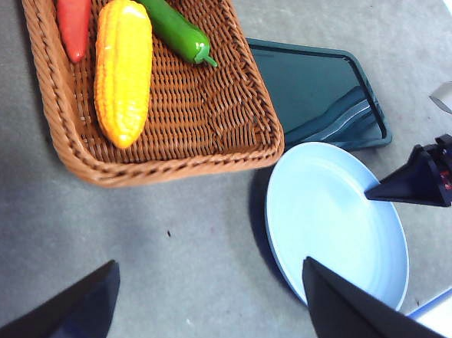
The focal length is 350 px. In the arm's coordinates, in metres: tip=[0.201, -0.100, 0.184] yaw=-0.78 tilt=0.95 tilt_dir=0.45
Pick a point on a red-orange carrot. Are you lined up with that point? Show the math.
Red-orange carrot: at (73, 26)
Where the gripper would land, going straight down: (114, 328)
Offset right in the picture ≈ -0.077 m
Offset up in the picture ≈ 0.226 m
Picture right, in the arm's axes = (cos(yaw), sin(yaw)) = (cos(-0.78), sin(-0.78)) = (0.711, -0.703)
Picture up, in the arm's axes = (-sin(yaw), cos(yaw)) = (0.703, 0.711)
Move = offset right × picture right + offset up × picture up = -0.077 × (0.711, -0.703) + 0.226 × (0.703, 0.711) = (0.104, 0.215) m
Target = tip + move = (0.201, -0.100) + (0.104, 0.215) = (0.305, 0.115) m
Length of the move = √(0.104² + 0.215²) = 0.239 m
Lined up (within 0.02 m)? 0.239 ≥ 0.02, so no
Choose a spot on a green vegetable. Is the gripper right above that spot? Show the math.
Green vegetable: at (177, 31)
Where the gripper would land, going straight down: (114, 328)
Offset right in the picture ≈ 0.012 m
Offset up in the picture ≈ 0.265 m
Picture right, in the arm's axes = (cos(yaw), sin(yaw)) = (cos(-0.78), sin(-0.78)) = (0.711, -0.703)
Picture up, in the arm's axes = (-sin(yaw), cos(yaw)) = (0.703, 0.711)
Move = offset right × picture right + offset up × picture up = 0.012 × (0.711, -0.703) + 0.265 × (0.703, 0.711) = (0.195, 0.180) m
Target = tip + move = (0.201, -0.100) + (0.195, 0.180) = (0.396, 0.080) m
Length of the move = √(0.195² + 0.180²) = 0.265 m
Lined up (within 0.02 m)? 0.265 ≥ 0.02, so no
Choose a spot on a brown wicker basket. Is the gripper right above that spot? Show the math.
Brown wicker basket: at (192, 164)
Where the gripper would land, going straight down: (114, 328)
Offset right in the picture ≈ 0.028 m
Offset up in the picture ≈ 0.108 m
Picture right, in the arm's axes = (cos(yaw), sin(yaw)) = (cos(-0.78), sin(-0.78)) = (0.711, -0.703)
Picture up, in the arm's axes = (-sin(yaw), cos(yaw)) = (0.703, 0.711)
Move = offset right × picture right + offset up × picture up = 0.028 × (0.711, -0.703) + 0.108 × (0.703, 0.711) = (0.096, 0.057) m
Target = tip + move = (0.201, -0.100) + (0.096, 0.057) = (0.297, -0.043) m
Length of the move = √(0.096² + 0.057²) = 0.112 m
Lined up (within 0.02 m)? 0.112 ≥ 0.02, so no
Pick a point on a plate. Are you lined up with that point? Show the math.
Plate: at (329, 222)
Where the gripper would land, going straight down: (114, 328)
Offset right in the picture ≈ 0.227 m
Offset up in the picture ≈ 0.125 m
Picture right, in the arm's axes = (cos(yaw), sin(yaw)) = (cos(-0.78), sin(-0.78)) = (0.711, -0.703)
Picture up, in the arm's axes = (-sin(yaw), cos(yaw)) = (0.703, 0.711)
Move = offset right × picture right + offset up × picture up = 0.227 × (0.711, -0.703) + 0.125 × (0.703, 0.711) = (0.249, -0.071) m
Target = tip + move = (0.201, -0.100) + (0.249, -0.071) = (0.450, -0.171) m
Length of the move = √(0.249² + (-0.071)²) = 0.259 m
Lined up (within 0.02 m)? 0.259 ≥ 0.02, so no
